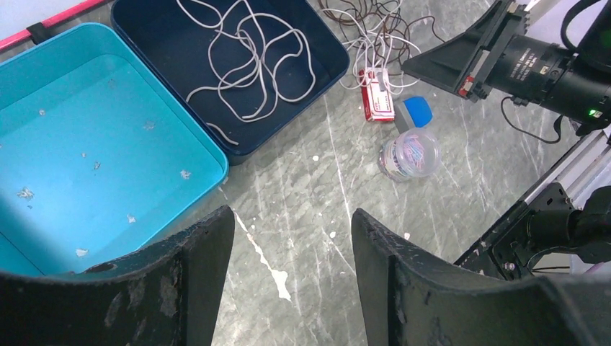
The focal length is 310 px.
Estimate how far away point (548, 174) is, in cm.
52.1
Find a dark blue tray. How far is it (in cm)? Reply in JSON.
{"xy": [166, 39], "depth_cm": 34.4}
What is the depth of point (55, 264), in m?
0.278
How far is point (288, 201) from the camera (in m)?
0.363
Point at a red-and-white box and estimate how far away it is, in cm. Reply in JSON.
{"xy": [376, 95], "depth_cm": 41.1}
